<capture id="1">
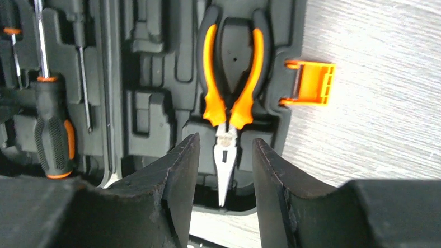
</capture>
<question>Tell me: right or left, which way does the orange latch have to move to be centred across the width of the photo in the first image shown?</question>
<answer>Left</answer>
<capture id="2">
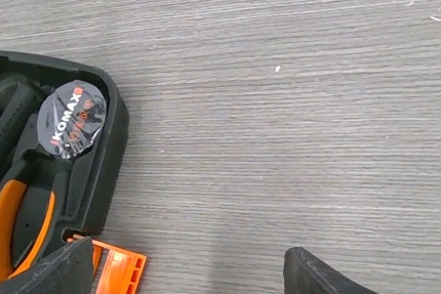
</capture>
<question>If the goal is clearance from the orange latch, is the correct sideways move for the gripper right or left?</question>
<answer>Right</answer>
